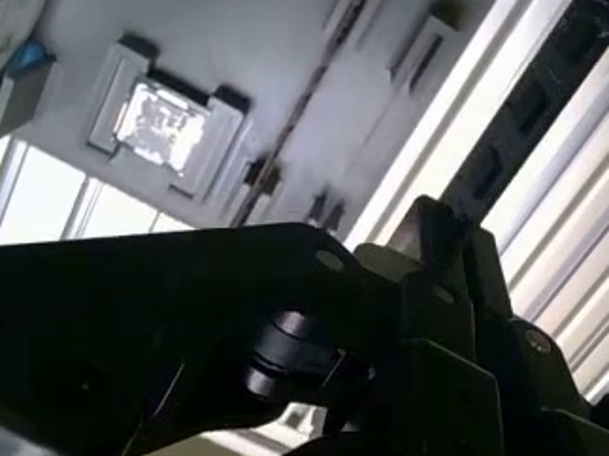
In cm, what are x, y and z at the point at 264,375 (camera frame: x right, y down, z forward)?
(-0.5, 2.1, 10.5)

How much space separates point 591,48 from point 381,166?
0.234 m

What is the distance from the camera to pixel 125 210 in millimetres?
405

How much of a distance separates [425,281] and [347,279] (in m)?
0.015

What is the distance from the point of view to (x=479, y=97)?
0.350m

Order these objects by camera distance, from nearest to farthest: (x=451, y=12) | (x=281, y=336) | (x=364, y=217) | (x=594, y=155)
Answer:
(x=281, y=336)
(x=451, y=12)
(x=594, y=155)
(x=364, y=217)

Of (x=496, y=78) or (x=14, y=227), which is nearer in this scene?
(x=496, y=78)

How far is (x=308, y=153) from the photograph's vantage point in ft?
1.208

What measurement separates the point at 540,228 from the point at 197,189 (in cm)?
17.4

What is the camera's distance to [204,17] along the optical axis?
0.349 m

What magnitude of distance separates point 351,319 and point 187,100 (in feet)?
0.885

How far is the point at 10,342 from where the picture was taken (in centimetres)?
7.6

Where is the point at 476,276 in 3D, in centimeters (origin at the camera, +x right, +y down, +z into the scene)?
(3.0, 0.9, 12.9)

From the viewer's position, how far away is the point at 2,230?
1.390 feet

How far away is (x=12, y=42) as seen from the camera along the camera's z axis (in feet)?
1.118

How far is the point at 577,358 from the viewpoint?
1.323 ft

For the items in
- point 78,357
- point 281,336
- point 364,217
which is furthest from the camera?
point 364,217

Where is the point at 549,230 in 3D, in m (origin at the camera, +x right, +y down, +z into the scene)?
(0.127, 0.001, 0.374)

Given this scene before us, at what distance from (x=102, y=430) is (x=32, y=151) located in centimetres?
35.3

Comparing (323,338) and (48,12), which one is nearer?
(323,338)

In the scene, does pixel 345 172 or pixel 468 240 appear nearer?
pixel 468 240

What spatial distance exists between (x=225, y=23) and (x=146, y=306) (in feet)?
0.919

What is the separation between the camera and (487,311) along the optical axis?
120mm
